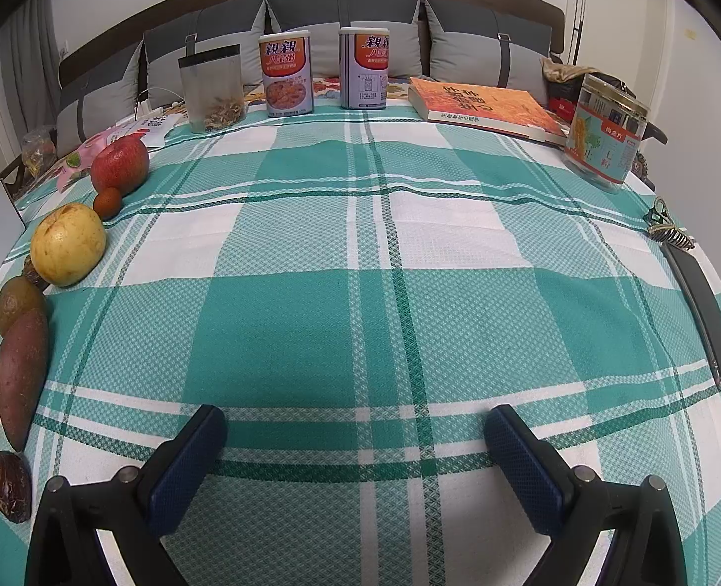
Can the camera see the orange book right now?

Yep

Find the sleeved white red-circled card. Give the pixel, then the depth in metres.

Not in the image

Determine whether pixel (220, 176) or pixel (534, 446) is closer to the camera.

pixel (534, 446)

